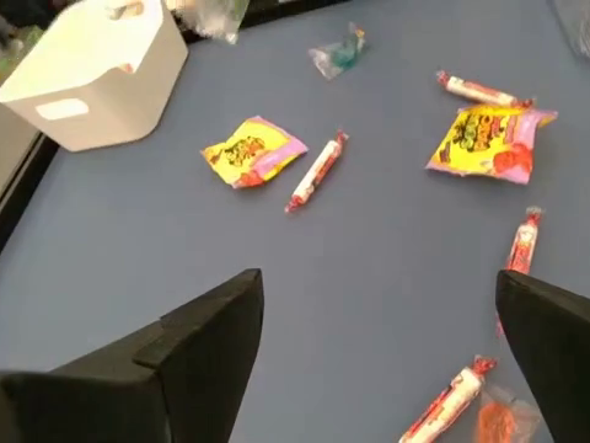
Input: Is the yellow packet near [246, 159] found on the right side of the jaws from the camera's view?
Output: No
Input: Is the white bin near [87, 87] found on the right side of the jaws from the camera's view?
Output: No
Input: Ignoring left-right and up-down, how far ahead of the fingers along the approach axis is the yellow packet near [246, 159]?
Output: Approximately 262 mm
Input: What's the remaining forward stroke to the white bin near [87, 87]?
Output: Approximately 304 mm
